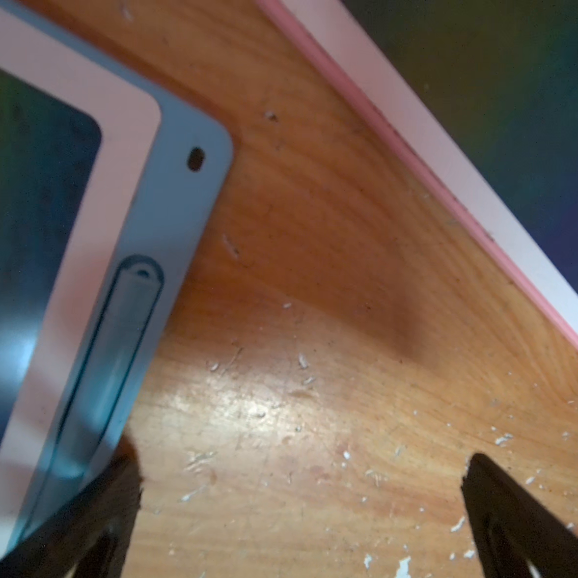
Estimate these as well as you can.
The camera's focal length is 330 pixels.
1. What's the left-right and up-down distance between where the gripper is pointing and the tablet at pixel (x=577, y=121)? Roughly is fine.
Go 9 centimetres to the right and 8 centimetres up.
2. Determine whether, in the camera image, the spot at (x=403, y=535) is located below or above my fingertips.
In the camera image, the spot at (x=403, y=535) is below the fingertips.
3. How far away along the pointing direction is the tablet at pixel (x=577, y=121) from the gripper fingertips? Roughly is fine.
Roughly 5 centimetres ahead of the tips.
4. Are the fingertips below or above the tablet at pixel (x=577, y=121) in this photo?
In the photo, the fingertips are below the tablet at pixel (x=577, y=121).
